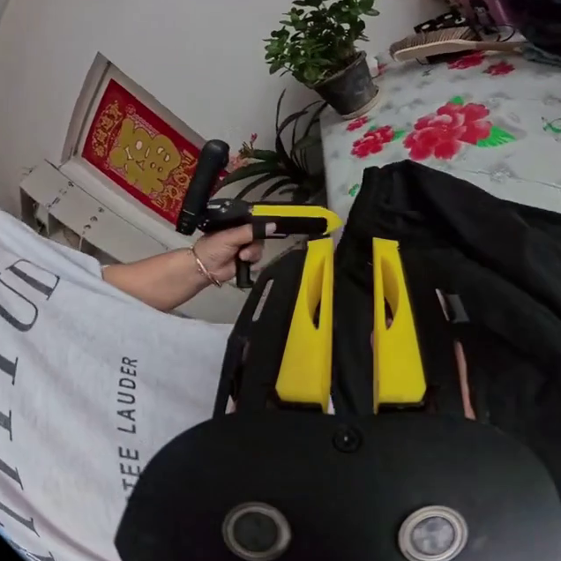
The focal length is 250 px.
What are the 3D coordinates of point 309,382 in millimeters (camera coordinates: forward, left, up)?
(66, -7, -28)

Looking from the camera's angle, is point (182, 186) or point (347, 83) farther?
point (182, 186)

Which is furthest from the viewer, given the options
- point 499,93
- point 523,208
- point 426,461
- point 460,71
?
point 460,71

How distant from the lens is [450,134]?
347 mm

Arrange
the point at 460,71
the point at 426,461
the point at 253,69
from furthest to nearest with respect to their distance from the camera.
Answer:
the point at 253,69, the point at 460,71, the point at 426,461

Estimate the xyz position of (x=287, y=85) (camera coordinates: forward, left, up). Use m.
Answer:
(0.928, 0.011, 0.885)

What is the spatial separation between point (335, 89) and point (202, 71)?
0.748 m

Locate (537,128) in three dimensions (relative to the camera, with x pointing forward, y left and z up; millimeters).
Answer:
(201, -402, 240)

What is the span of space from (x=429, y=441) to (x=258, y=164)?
1136 millimetres

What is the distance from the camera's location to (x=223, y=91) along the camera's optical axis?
3.191ft

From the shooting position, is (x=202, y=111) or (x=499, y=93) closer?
(x=499, y=93)

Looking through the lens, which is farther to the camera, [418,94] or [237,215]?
[418,94]

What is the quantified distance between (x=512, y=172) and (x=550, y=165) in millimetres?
63

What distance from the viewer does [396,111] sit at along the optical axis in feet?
1.662

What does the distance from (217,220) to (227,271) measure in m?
0.074

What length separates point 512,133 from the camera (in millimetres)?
240

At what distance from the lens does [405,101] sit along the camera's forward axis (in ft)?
1.624

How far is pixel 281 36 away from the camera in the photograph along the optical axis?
45.6 cm

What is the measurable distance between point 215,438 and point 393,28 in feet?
3.984

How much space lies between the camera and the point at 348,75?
1.675 ft

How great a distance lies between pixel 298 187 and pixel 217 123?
56.9 centimetres

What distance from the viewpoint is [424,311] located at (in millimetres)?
74

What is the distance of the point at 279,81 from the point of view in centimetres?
91.8
